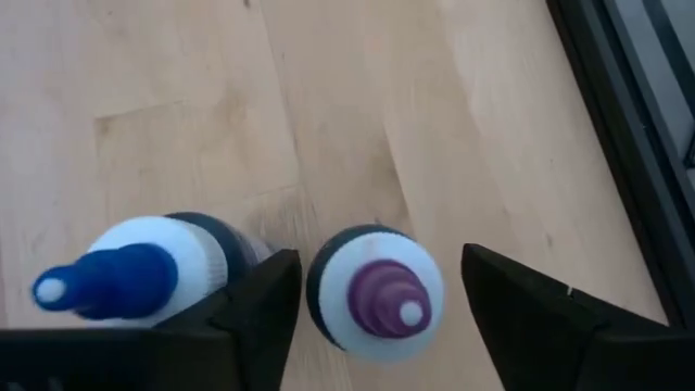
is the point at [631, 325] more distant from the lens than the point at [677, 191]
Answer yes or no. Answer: No
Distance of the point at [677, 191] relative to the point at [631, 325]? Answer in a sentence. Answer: The actual distance between the point at [631, 325] and the point at [677, 191] is close to 17.9 centimeters.
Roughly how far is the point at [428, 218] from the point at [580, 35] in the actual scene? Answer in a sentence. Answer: Between the point at [428, 218] and the point at [580, 35], the distance is 14.3 centimeters.
